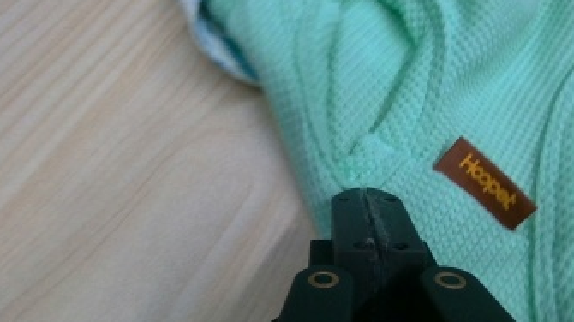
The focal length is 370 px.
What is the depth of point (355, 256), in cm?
7.7
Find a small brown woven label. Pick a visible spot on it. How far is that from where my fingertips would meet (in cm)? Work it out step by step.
Where the fingertips would meet: pixel (362, 221), depth ≈ 11.4 cm
Small brown woven label: pixel (485, 180), depth ≈ 10.5 cm
Forward = object depth − fingertip depth = 10.5 − 11.4 = -0.9 cm
Right of the fingertips ≈ 3.4 cm
Down from the fingertips ≈ -1.2 cm
Straight-line distance = √(forward² + right² + down²) = √((-0.9)² + 3.4² + (-1.2)²) = 3.7 cm
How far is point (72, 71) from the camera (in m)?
0.127
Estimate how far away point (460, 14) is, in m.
0.122
